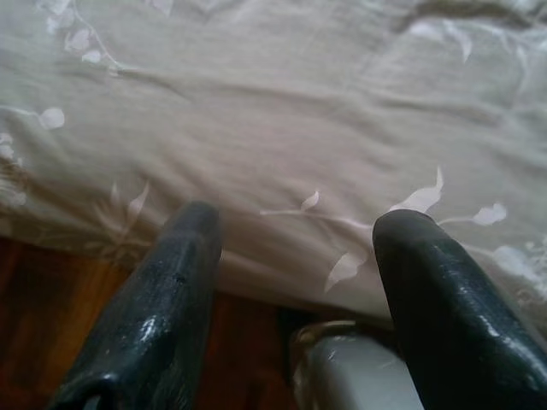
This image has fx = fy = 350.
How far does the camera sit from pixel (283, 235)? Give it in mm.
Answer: 273mm.
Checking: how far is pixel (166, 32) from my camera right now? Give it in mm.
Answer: 296mm.
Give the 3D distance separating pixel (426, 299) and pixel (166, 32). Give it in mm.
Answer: 310mm.
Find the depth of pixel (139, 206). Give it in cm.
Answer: 27.8cm.
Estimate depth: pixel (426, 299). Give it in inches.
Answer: 2.8in.
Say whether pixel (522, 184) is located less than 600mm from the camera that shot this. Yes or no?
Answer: Yes.
